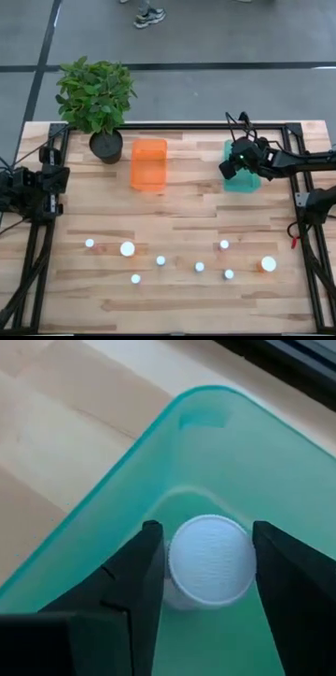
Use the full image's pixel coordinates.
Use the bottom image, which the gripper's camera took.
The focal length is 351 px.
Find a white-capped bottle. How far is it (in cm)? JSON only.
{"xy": [211, 557], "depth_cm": 10.0}
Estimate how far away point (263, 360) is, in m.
0.215
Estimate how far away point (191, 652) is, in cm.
14.6
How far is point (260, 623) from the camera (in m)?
0.155
